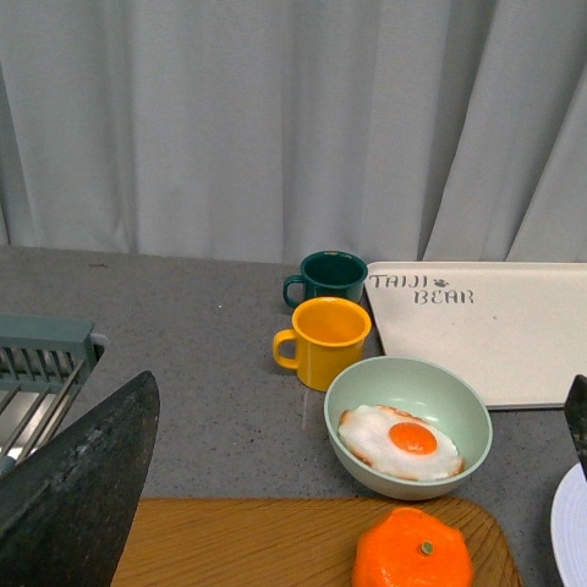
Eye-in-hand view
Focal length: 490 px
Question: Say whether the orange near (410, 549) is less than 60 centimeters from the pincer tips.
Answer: yep

